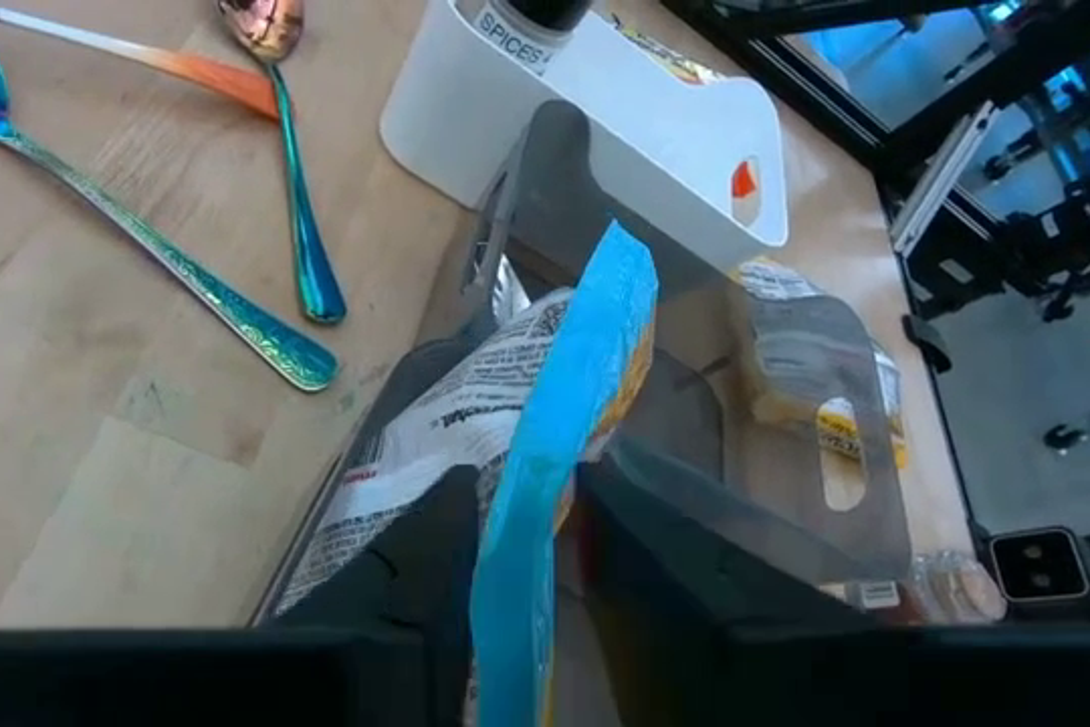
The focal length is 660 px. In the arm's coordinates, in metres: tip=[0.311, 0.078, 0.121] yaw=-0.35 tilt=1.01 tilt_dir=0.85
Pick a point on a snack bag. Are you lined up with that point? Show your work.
Snack bag: at (592, 372)
Spot straight below the gripper: (521, 484)
Error right in the picture ≈ -0.001 m
Error up in the picture ≈ 0.010 m
Picture right, in the arm's axes = (cos(yaw), sin(yaw)) = (cos(-0.35), sin(-0.35)) = (0.939, -0.343)
Picture up, in the arm's axes = (-sin(yaw), cos(yaw)) = (0.343, 0.939)
Move = error right × picture right + error up × picture up = -0.001 × (0.939, -0.343) + 0.010 × (0.343, 0.939) = (0.002, 0.010) m
Goal = tip + move = (0.311, 0.078) + (0.002, 0.010) = (0.313, 0.088) m
Length of the move = √(0.002² + 0.010²) = 0.010 m
Lined up (within 0.02 m)? 0.010 < 0.02, so yes
